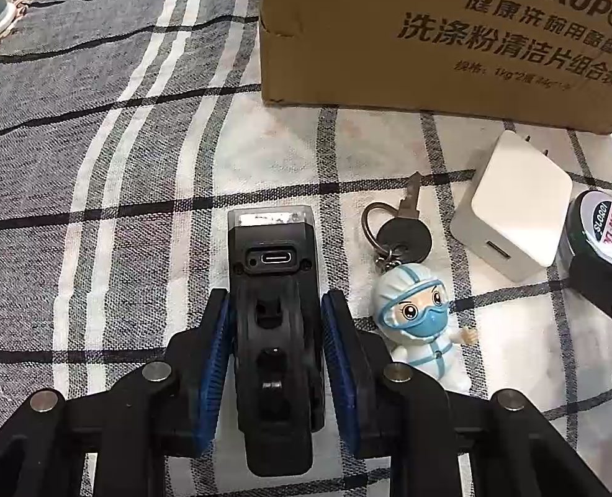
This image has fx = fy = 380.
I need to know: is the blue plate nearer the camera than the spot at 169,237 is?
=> Can't see any blue plate
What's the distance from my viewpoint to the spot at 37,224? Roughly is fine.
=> Approximately 5 inches
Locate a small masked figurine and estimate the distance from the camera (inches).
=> 418,324, 5 inches
